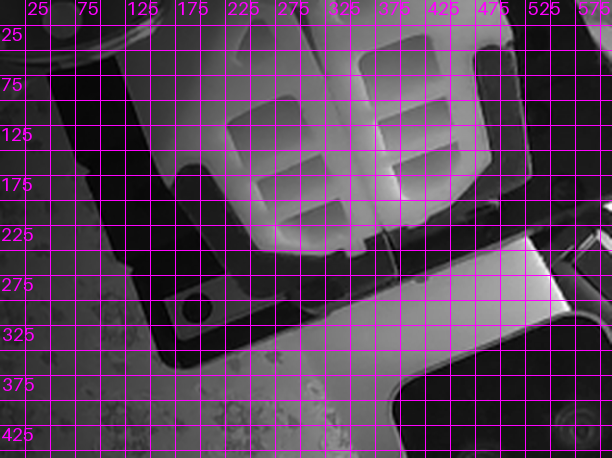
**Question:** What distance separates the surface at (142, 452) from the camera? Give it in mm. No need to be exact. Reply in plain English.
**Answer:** The range from the camera to the surface at (142, 452) is 710 mm.

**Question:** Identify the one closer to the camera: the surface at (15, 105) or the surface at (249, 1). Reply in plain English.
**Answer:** Between the surface at (15, 105) and the surface at (249, 1), the lens is nearest to the surface at (249, 1).

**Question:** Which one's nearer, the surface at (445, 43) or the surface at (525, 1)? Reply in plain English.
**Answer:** Between the surface at (445, 43) and the surface at (525, 1), the one that comes first in depth is the surface at (445, 43).

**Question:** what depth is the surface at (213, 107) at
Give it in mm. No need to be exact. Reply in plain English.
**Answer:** From where the picture was taken, the surface at (213, 107) is about 119 mm away.

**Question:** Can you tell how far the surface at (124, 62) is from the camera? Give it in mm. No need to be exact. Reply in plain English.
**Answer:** The z-distance from the camera to the surface at (124, 62) is 129 mm.

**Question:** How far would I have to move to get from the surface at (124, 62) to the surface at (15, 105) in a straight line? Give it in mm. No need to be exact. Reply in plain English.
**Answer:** Straight-line distance, the surface at (124, 62) to the surface at (15, 105): 687 mm.

